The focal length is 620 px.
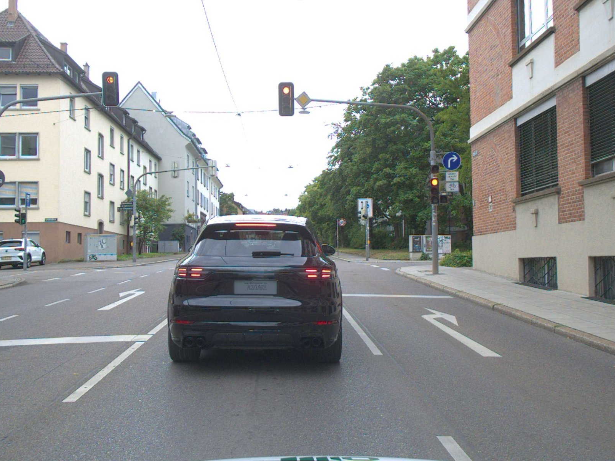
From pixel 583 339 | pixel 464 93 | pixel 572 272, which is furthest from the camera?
pixel 464 93

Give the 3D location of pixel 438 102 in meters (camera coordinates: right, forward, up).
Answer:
(9.63, 45.68, 8.98)

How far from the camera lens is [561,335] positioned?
371 inches

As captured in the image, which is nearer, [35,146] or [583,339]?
[583,339]

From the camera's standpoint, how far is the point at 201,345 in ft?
21.3

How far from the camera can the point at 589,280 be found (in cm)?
1336

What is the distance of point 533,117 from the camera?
1640 centimetres

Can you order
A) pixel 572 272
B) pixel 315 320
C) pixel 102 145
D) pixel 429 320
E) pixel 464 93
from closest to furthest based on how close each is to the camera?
pixel 315 320 → pixel 429 320 → pixel 572 272 → pixel 464 93 → pixel 102 145

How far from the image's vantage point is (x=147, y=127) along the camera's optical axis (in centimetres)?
6924

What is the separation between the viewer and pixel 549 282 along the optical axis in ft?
51.5

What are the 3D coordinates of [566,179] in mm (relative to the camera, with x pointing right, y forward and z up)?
(5985, 14438, 1118)

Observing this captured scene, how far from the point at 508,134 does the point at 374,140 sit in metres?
27.3

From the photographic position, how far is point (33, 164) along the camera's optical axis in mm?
37770

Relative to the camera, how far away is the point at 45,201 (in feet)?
124

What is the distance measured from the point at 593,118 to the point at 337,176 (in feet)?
144

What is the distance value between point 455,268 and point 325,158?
143ft

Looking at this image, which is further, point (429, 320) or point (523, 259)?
point (523, 259)

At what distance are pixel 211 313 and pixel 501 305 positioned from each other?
7.77m

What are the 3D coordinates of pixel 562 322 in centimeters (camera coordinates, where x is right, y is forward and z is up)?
(408, 1002, -141)

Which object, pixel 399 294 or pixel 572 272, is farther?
pixel 399 294

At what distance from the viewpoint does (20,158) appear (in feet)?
124

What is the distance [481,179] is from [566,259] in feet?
21.0

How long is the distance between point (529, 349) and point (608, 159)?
679 centimetres
